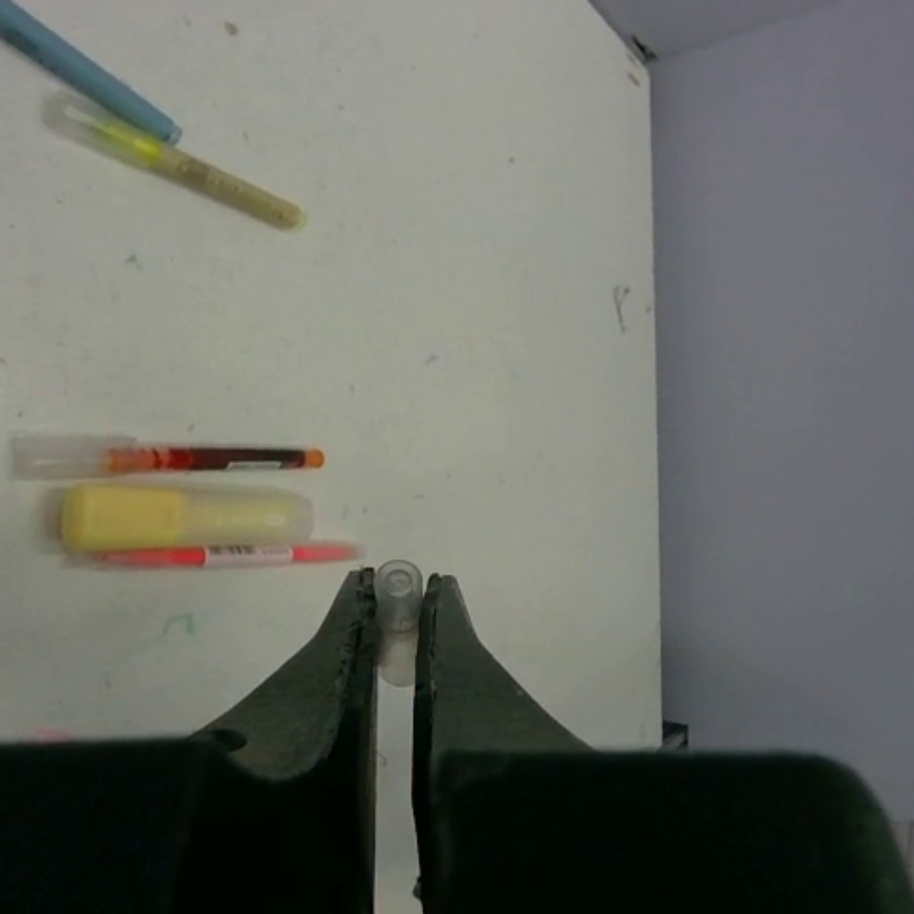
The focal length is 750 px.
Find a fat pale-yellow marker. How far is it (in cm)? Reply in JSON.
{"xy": [77, 119], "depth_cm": 27.3}
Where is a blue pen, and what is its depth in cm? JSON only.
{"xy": [139, 119], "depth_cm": 28.8}
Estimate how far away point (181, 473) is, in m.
0.307
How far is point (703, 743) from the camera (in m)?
0.790
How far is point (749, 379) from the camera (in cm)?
75.7
